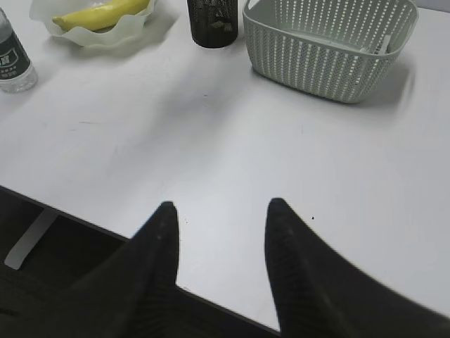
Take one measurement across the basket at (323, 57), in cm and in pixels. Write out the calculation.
Actual size ≈ 18.6 cm
Opposite edges: (247, 51), (400, 51)
Apparent size = 400 - 247 = 153 px
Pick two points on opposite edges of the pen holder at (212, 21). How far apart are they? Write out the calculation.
Actual size ≈ 7.2 cm
Opposite edges: (190, 24), (238, 24)
Apparent size = 238 - 190 = 48 px
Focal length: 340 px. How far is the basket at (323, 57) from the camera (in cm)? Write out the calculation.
Depth = focal length × actual size / apparent size = 340 × 18.6 / 153 = 41.3 cm
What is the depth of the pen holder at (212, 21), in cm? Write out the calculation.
Depth = focal length × actual size / apparent size = 340 × 7.2 / 48 = 51.0 cm
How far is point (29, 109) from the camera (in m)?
0.470
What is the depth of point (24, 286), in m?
1.001
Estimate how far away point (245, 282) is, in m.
0.320
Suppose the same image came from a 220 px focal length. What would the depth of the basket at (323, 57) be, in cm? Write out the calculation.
Depth = focal length × actual size / apparent size = 220 × 18.6 / 153 = 26.7 cm
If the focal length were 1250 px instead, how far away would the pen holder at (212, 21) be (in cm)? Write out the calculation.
Depth = focal length × actual size / apparent size = 1250 × 7.2 / 48 = 187.5 cm
